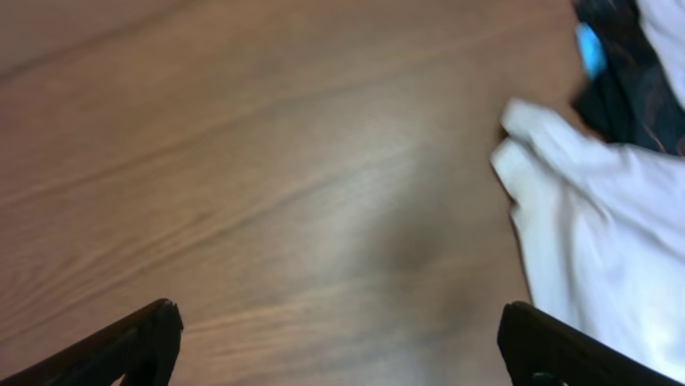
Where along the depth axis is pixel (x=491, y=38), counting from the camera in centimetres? 36.8 cm.
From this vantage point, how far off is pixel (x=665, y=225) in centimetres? 29.7 cm.
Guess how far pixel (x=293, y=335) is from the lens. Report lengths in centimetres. 38.6 cm.
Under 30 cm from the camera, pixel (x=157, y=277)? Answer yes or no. No.
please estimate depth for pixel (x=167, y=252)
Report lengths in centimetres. 41.2 cm.
